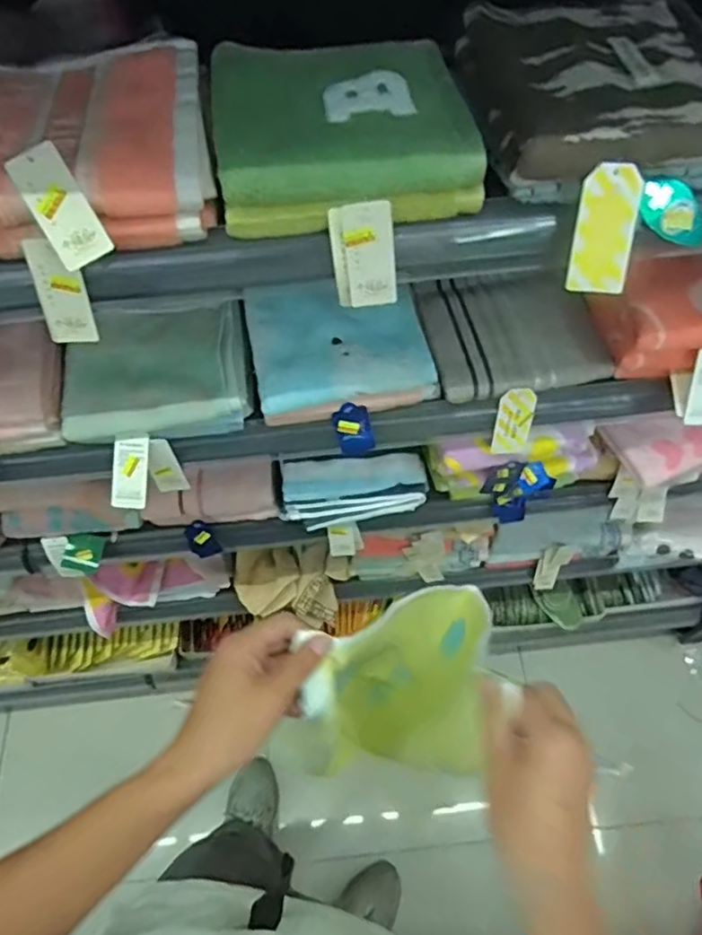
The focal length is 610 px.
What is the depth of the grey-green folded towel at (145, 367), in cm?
67.4
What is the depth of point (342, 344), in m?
0.647
